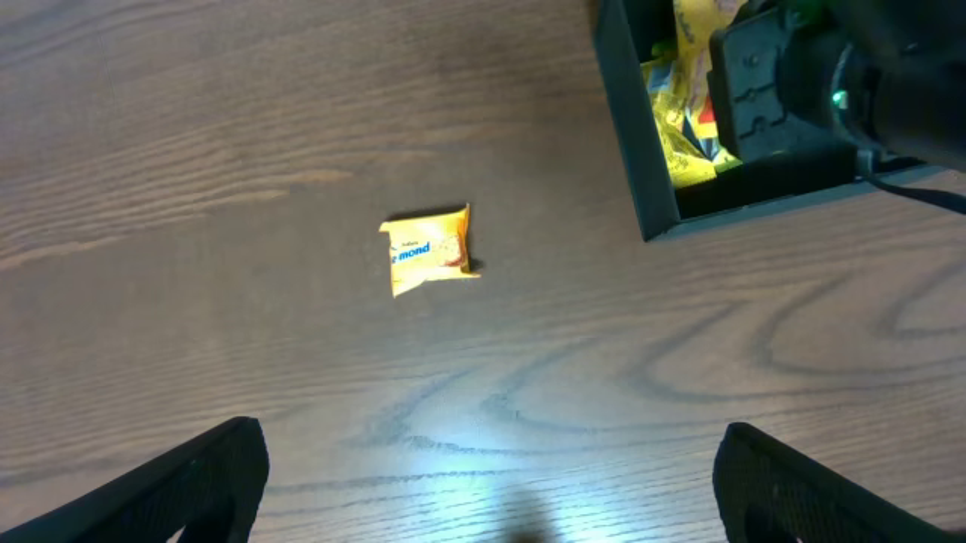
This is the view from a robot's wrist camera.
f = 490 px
[request] What is the lateral distance, with direction, from the gripper tips to the yellow snack packet at [427, 239]? I need it in cm. Digits only. Count left as positive.
[reply] +4.6
[request] What's the range from the camera to the yellow snack packet at [427, 239]? I need it in cm. Digits only.
[reply] 38.4
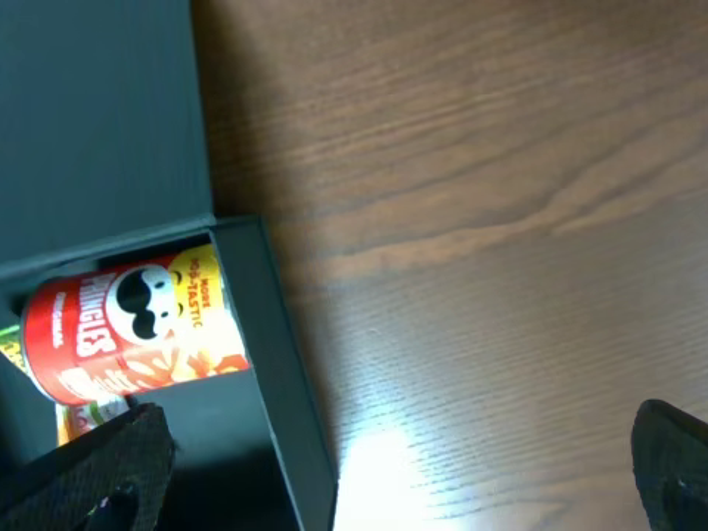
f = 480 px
[request] What is the lateral distance, with direction, from the gripper tips to the can at [130, 331]? I need it in cm. Digits only. Use signs: + is left.
[reply] +12.1
[request] What's the range from the camera to the can at [130, 331]? I need it in cm. Digits only.
[reply] 21.8
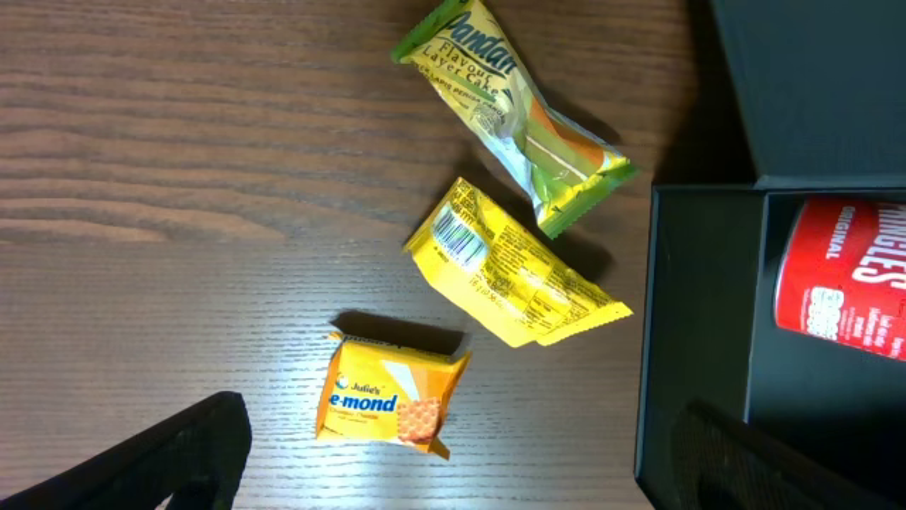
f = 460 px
[request] What is the lateral distance, with direction, from the gripper tips to the yellow snack packet at [486, 264]? I need it in cm. Digits only. Use signs: + is left.
[reply] -1.5
[request] What's the range from the camera to the green packet at [568, 169]? I need it in cm. Digits only.
[reply] 21.3
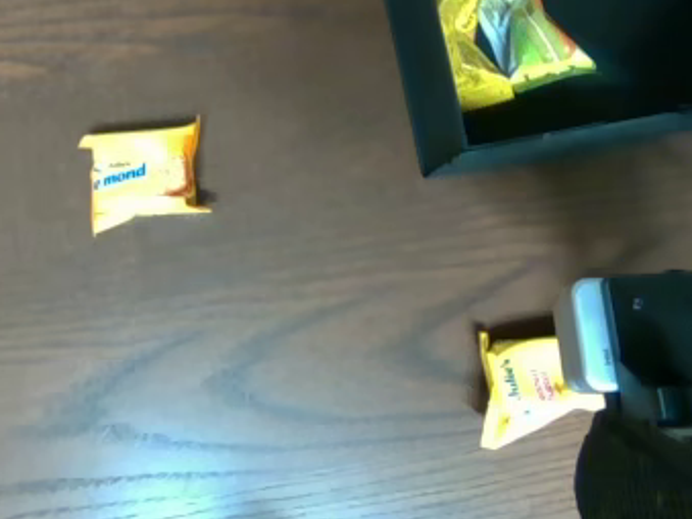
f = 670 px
[request] What is the lateral distance, with direction, from the gripper tips to the green packet at [495, 19]? I need it in cm. Digits only. Count left as positive.
[reply] -13.6
[request] What's the range from the camera to the yellow snack packet at [145, 184]? I need it in cm. Digits only.
[reply] 39.1
